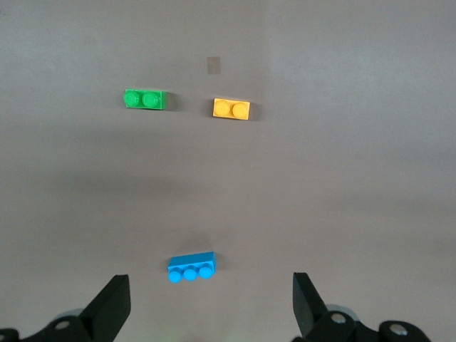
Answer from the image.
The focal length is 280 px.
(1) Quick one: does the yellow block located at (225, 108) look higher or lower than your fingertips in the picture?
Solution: higher
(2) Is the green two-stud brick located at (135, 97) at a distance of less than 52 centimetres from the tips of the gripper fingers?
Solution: yes
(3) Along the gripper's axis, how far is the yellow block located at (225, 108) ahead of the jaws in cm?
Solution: 32.6
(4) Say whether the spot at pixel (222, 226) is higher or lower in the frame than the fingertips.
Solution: higher
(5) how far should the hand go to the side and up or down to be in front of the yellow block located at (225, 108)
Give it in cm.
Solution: right by 0.2 and up by 14.7
